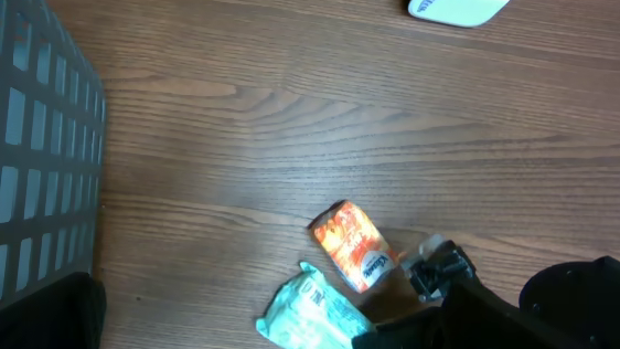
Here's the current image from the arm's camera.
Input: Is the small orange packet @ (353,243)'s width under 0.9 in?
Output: No
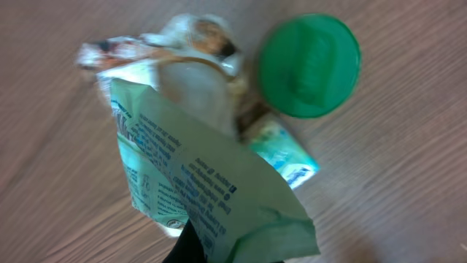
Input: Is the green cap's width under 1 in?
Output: No
